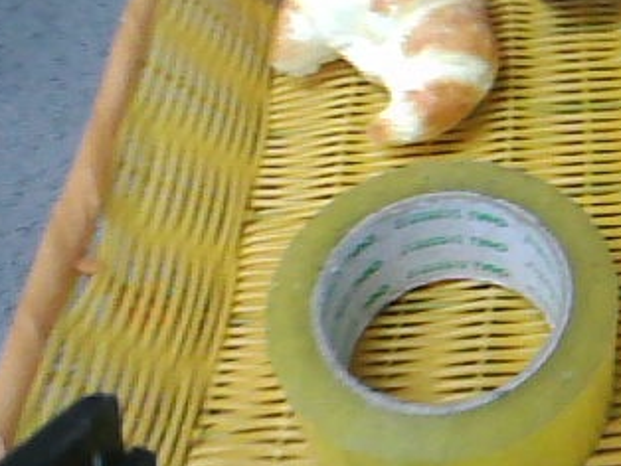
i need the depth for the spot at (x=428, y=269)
35.7 centimeters, roughly.
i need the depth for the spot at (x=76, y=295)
34.1 centimeters, roughly.
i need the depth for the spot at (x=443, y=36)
37.8 centimeters, roughly.
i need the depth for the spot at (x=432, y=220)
33.6 centimeters, roughly.
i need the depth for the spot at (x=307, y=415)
28.8 centimeters, roughly.
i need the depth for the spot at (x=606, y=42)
41.0 centimeters, roughly.
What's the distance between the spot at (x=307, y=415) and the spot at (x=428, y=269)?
About 9.0 centimeters, straight-line.
